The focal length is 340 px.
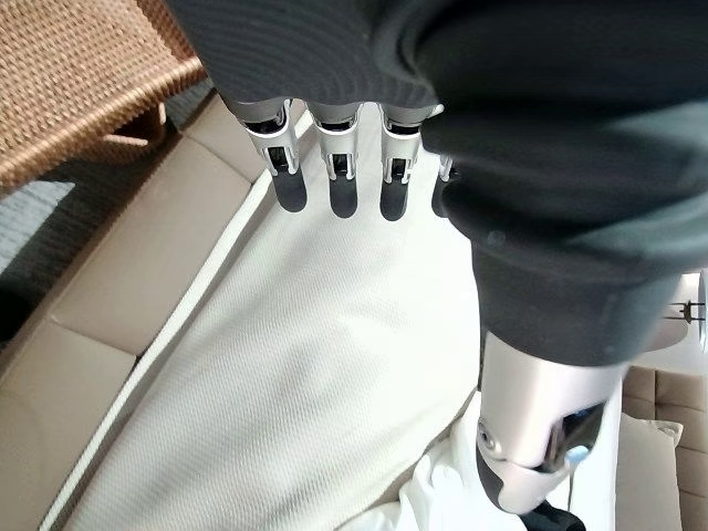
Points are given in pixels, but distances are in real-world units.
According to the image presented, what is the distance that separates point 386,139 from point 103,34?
468mm

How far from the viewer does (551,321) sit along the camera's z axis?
71 millimetres

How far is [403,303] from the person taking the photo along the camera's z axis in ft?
1.114

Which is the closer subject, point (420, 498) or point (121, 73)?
point (420, 498)

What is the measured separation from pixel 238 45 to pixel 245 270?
280 mm

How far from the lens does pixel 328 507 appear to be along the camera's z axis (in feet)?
0.861

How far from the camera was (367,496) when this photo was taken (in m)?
0.280

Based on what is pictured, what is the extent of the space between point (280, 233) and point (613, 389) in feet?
1.011

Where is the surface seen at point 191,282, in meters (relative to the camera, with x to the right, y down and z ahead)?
(-0.176, -0.004, 0.354)

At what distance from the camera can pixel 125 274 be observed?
32.7 cm

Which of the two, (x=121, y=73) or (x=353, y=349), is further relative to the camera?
(x=121, y=73)

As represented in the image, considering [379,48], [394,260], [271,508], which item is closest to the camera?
[379,48]

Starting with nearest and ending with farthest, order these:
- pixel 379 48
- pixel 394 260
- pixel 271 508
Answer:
1. pixel 379 48
2. pixel 271 508
3. pixel 394 260

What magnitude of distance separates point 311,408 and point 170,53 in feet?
1.534

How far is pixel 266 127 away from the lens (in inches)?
4.79

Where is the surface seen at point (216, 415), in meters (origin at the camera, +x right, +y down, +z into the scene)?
(-0.122, 0.105, 0.285)

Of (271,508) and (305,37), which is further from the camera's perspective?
(271,508)

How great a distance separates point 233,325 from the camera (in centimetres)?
32.0

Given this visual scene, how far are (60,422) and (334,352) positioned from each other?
0.227m

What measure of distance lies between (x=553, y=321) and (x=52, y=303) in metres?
0.391

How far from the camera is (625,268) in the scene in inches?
2.17

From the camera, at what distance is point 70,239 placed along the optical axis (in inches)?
17.74

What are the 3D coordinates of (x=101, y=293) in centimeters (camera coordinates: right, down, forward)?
(-23.9, 0.6, 31.5)
